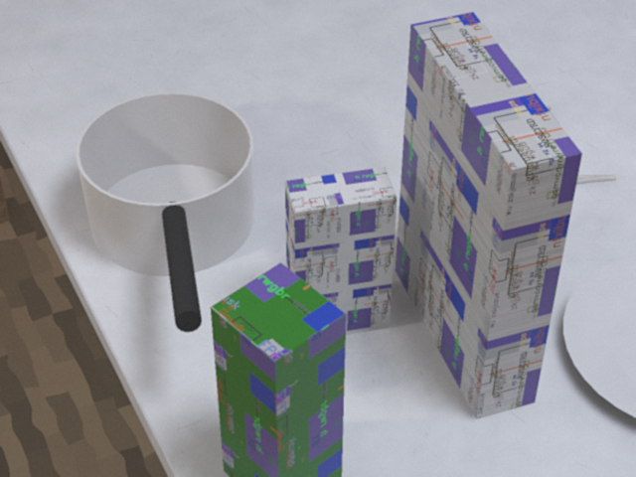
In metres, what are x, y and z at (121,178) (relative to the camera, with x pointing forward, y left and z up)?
(1.331, 0.204, 0.063)

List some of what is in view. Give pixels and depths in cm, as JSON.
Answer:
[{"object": "box", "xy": [279, 379], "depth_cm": 90.9}]

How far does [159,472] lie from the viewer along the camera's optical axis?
205.3 cm

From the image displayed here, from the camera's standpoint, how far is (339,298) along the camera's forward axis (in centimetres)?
114.5

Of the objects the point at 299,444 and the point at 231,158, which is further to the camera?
the point at 231,158

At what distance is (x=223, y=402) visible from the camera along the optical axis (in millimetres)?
1000

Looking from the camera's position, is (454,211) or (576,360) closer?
(454,211)

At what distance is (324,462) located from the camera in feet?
3.374

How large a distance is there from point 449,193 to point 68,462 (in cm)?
121.0

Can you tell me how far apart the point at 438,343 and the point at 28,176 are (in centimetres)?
47.9

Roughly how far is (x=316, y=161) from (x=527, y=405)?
0.378 meters

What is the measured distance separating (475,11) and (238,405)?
75.5 cm

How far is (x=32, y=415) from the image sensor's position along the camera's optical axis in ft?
7.005

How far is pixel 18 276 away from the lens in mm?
2370

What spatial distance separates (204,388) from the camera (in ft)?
3.726

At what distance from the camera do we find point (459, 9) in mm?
1567

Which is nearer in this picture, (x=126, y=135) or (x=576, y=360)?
(x=576, y=360)

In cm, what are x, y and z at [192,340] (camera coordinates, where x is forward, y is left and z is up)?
(117.6, 11.6, -9.4)
